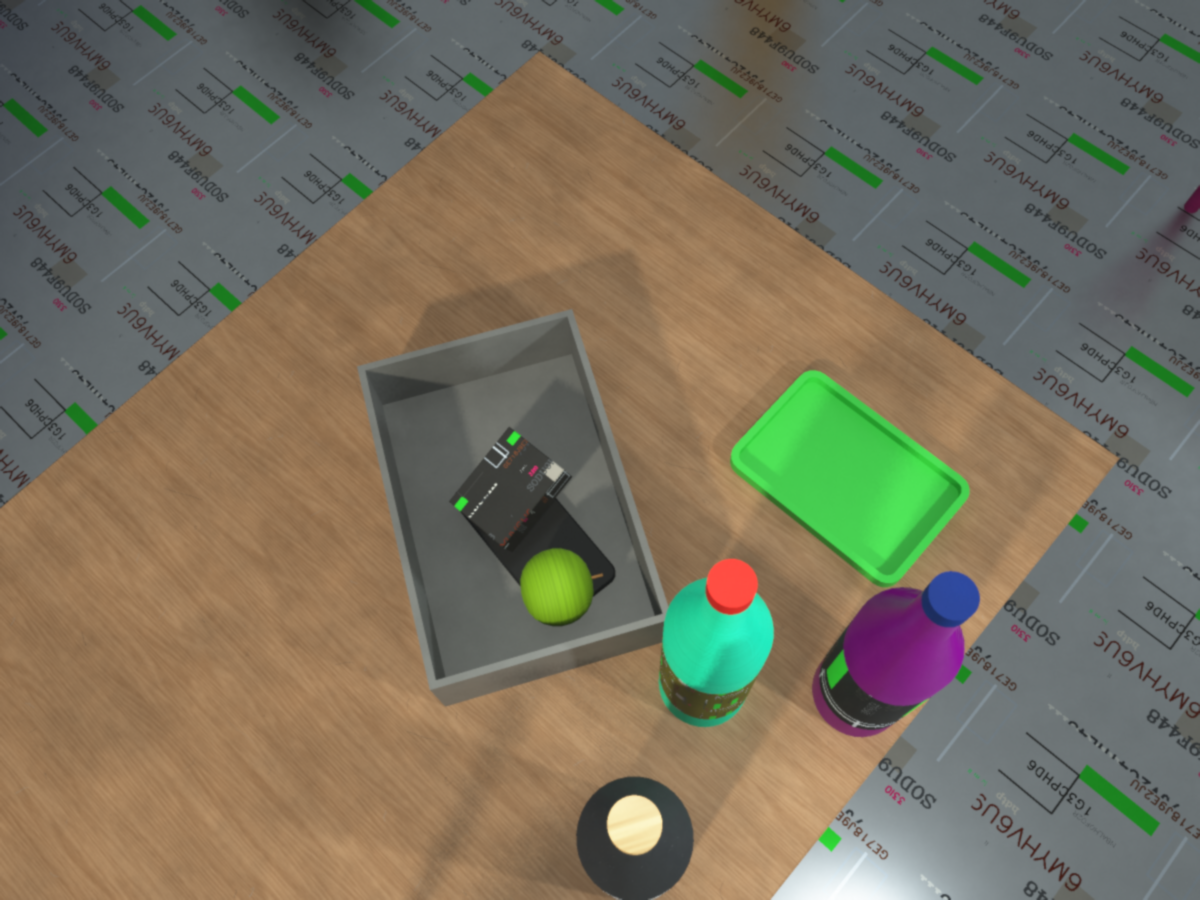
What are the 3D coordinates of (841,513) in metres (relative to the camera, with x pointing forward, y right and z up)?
(0.970, 0.218, -0.057)

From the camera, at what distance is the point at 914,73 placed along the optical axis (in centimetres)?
230.2

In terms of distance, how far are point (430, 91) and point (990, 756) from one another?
1.717 m

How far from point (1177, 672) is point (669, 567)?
1252 millimetres

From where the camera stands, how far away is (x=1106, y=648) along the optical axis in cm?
180.8

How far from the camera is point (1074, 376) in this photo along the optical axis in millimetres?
2008

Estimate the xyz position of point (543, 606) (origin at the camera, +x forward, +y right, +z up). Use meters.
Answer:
(0.880, -0.046, -0.128)

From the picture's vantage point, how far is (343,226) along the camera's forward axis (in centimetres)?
111.2

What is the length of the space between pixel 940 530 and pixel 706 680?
32.7cm

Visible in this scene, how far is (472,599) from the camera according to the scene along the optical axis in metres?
0.949

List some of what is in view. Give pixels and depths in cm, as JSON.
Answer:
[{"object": "tray", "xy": [849, 477], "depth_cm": 98.3}]

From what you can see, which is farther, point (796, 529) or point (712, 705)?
point (796, 529)

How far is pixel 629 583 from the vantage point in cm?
95.0

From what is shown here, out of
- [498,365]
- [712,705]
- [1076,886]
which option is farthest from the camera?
[1076,886]

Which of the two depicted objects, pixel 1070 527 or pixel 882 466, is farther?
pixel 1070 527

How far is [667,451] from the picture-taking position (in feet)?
3.287

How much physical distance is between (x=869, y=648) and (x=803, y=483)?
0.914ft

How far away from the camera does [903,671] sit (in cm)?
70.8
